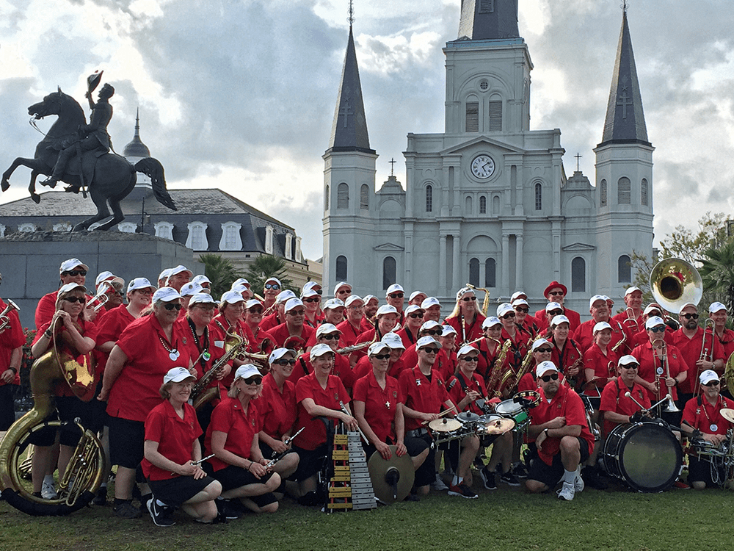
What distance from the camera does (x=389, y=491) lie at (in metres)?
7.63

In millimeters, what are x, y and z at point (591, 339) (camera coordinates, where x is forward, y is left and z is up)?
(9771, -2577, -735)

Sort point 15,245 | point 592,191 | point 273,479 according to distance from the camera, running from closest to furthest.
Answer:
point 273,479, point 15,245, point 592,191

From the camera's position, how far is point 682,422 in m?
8.69

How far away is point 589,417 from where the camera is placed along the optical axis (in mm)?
8718

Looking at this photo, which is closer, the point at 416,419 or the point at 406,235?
the point at 416,419

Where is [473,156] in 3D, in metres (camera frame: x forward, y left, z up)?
(62.71, -7.77, 8.73)

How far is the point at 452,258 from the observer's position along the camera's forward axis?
6258 centimetres

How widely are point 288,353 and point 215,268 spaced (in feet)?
94.0

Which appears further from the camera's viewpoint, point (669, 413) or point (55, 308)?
point (669, 413)

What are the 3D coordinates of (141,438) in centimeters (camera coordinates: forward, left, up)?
(674, 175, -127)

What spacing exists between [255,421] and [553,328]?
379 cm

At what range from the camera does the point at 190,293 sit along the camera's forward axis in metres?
8.03

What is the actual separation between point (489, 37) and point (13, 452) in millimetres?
63548

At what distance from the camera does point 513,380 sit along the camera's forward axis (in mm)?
9055

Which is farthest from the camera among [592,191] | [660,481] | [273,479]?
[592,191]

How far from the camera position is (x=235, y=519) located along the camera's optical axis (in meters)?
6.86

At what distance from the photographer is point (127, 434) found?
670 centimetres

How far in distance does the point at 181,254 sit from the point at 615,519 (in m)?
10.4

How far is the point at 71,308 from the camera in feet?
22.2

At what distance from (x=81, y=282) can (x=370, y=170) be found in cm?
5749

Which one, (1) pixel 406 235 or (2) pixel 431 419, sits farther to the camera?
(1) pixel 406 235

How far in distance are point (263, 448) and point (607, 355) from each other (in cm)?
404
